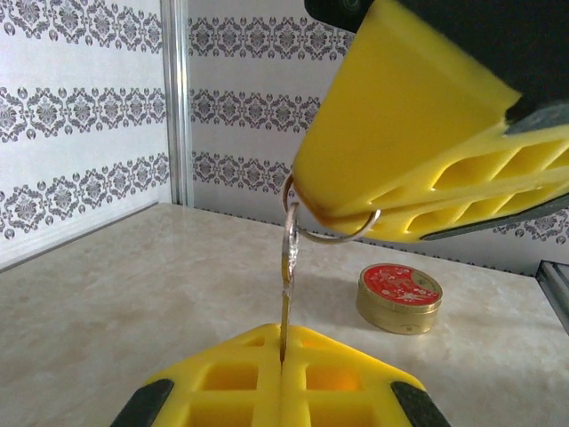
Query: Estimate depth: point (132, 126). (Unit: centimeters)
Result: Roughly 67.3 centimeters from the viewpoint.
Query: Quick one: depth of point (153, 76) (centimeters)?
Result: It's 69.6 centimeters away.
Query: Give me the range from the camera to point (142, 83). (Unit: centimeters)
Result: 67.4 centimeters from the camera.
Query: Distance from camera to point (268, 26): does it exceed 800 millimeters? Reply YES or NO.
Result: NO
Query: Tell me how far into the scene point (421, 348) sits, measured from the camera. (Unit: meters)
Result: It's about 0.380 meters away.
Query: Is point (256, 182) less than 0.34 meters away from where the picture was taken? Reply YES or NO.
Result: NO
